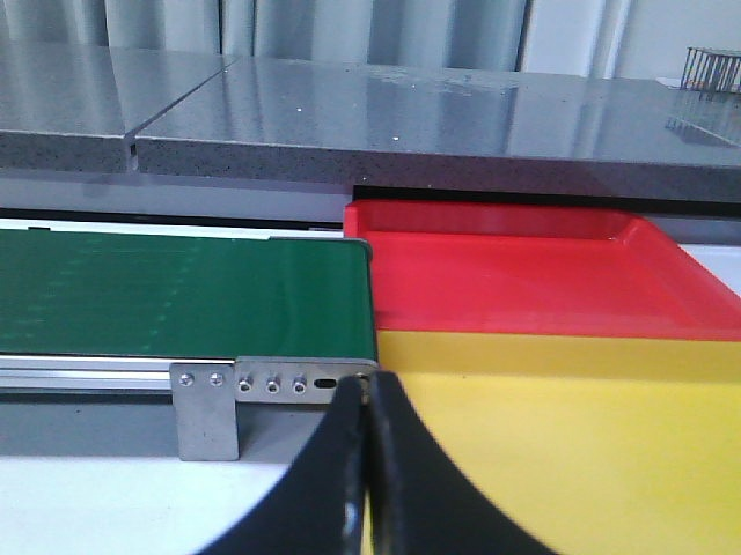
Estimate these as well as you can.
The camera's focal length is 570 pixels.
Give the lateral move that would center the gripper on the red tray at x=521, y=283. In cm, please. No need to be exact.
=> 14 cm right
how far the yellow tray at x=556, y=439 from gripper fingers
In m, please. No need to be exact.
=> approximately 0.28 m
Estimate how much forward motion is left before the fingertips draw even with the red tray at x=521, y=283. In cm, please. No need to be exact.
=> approximately 40 cm
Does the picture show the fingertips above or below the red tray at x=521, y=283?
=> below
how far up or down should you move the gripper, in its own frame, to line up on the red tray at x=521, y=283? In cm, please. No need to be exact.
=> 14 cm down
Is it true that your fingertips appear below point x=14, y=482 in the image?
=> no
